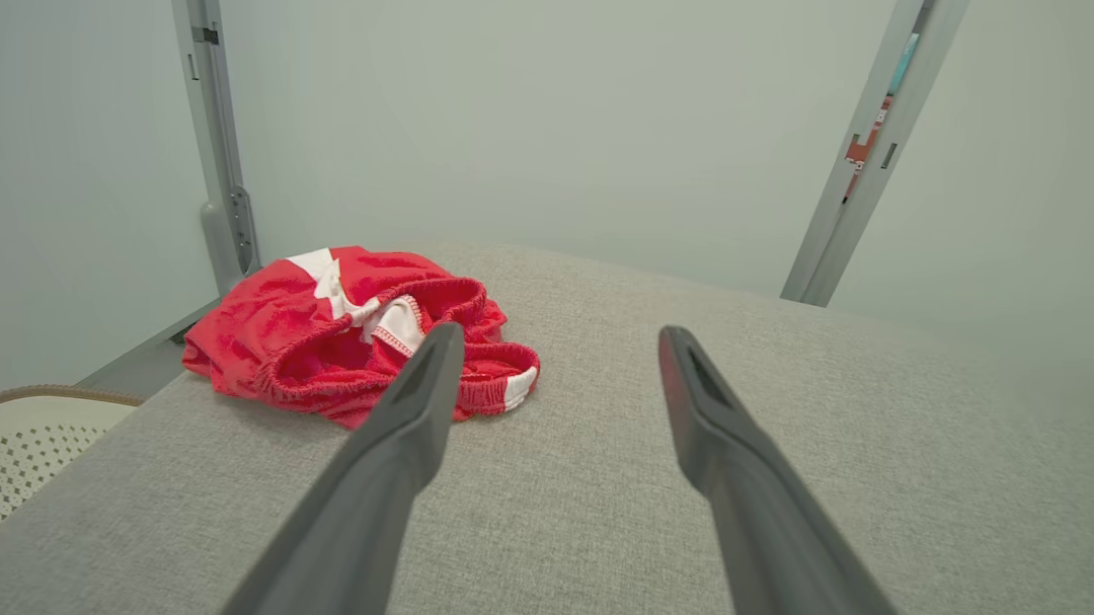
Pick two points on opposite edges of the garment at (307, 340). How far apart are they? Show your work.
True span ≈ 19.6 cm
Opposite edges: (185, 349), (502, 326)
Span in pixels = √((502 - 185)² + (349 - 326)²) = 318 px
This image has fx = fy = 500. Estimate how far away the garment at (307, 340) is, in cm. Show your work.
Depth = focal length · true span / span in pixels = 500 · 19.6 / 318 = 30.8 cm
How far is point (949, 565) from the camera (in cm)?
23.0
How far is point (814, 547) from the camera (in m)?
0.059
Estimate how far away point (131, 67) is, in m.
0.605
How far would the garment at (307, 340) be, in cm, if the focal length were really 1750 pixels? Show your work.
Depth = focal length · true span / span in pixels = 1750 · 19.6 / 318 = 107.9 cm
